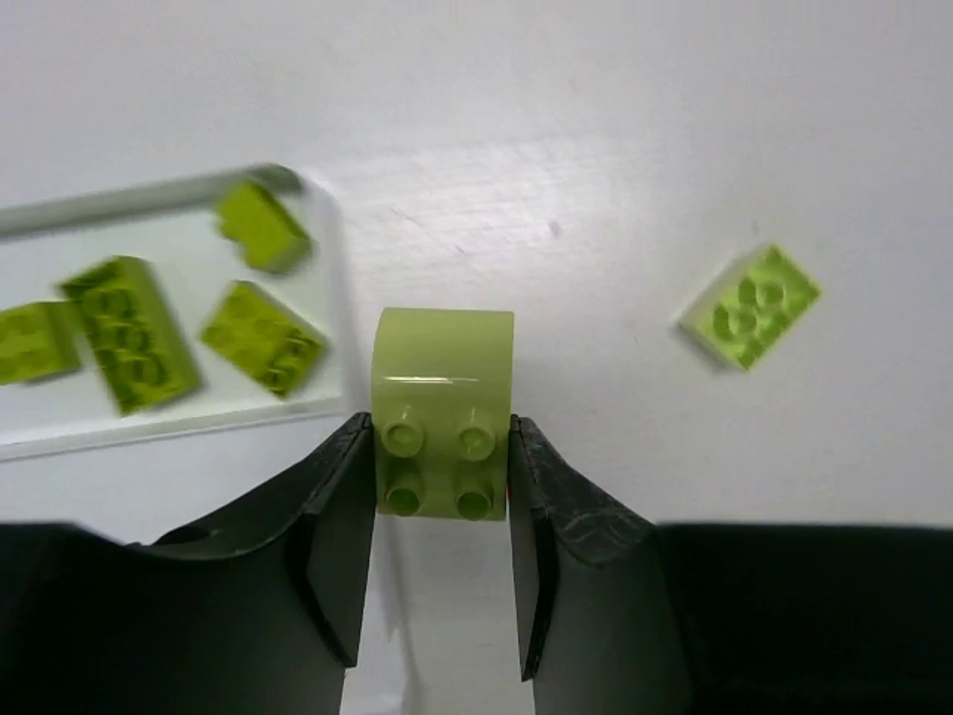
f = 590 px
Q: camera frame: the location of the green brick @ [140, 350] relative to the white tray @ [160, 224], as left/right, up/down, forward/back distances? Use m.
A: 0.002 left; 0.058 down; 0.012 back
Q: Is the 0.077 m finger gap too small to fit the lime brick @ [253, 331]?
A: no
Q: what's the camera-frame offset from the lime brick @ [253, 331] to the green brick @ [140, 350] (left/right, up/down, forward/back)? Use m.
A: 0.052 left; 0.008 down; 0.004 forward
